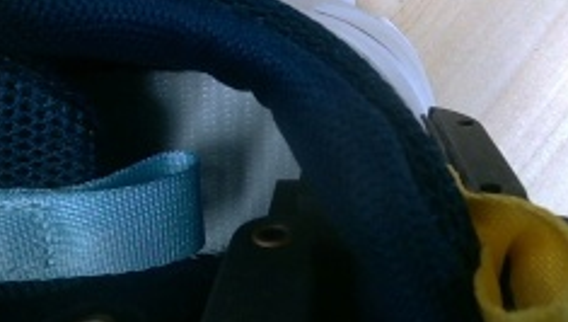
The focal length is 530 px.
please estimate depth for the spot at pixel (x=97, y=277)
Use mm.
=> 98 mm.
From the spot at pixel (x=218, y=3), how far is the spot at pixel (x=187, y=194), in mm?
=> 39 mm.
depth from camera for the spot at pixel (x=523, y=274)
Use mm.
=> 70 mm.
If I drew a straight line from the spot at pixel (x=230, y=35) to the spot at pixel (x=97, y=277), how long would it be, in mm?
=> 51 mm.
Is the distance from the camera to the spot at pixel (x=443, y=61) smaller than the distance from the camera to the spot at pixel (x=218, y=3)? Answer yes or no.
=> No.
